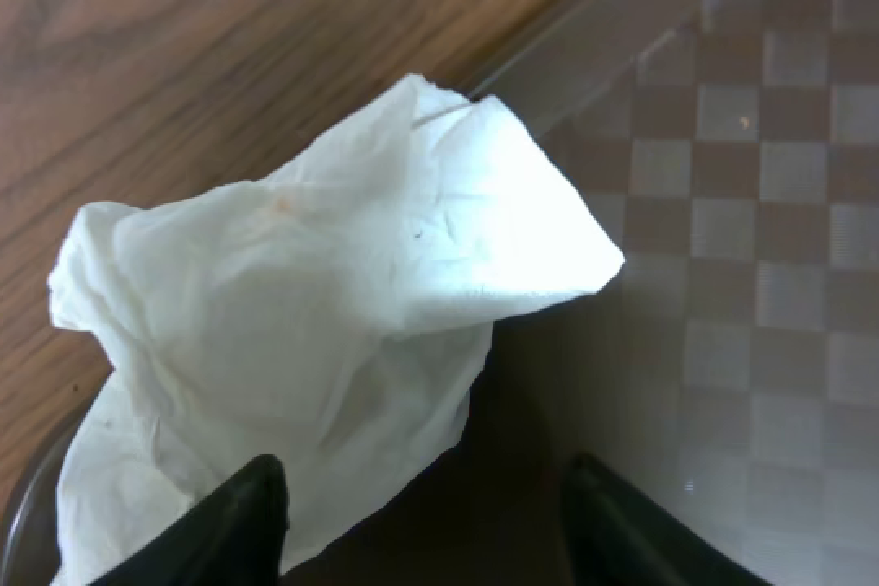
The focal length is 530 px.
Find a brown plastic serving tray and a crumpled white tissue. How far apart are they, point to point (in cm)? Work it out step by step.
Brown plastic serving tray: pixel (780, 244), depth ≈ 10.5 cm
Crumpled white tissue: pixel (339, 310), depth ≈ 9.4 cm
Gap across the image ≈ 8.7 cm
Depth gap = 10.5 − 9.4 = 1.1 cm
Distance = √(gap across the image² + depth gap²) = √(8.7² + 1.1²) = 8.8 cm
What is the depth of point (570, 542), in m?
0.091
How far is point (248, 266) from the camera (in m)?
0.090
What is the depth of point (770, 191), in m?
0.107
